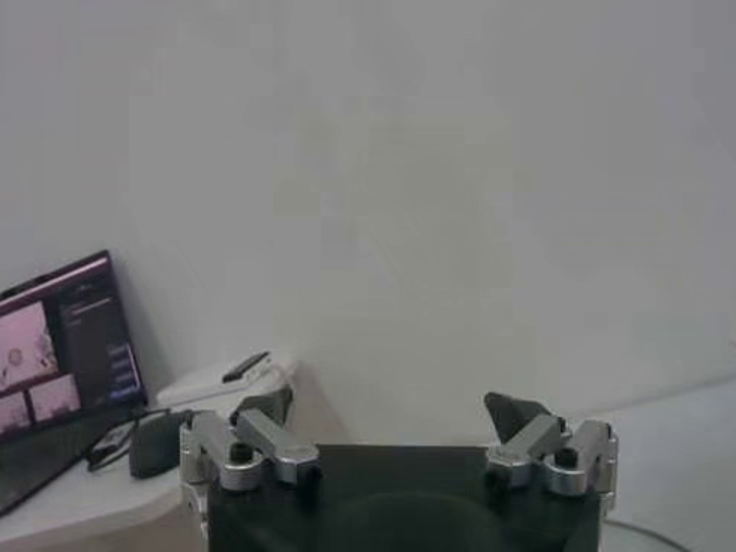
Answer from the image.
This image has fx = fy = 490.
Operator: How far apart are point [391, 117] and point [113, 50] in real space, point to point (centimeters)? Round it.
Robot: 44
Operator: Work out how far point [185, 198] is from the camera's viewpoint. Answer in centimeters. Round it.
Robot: 75
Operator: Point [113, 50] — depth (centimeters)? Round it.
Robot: 74
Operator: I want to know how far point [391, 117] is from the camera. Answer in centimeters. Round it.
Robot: 66
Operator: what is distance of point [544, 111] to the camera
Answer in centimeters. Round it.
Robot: 62
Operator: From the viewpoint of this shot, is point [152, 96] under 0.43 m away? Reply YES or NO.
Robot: NO.
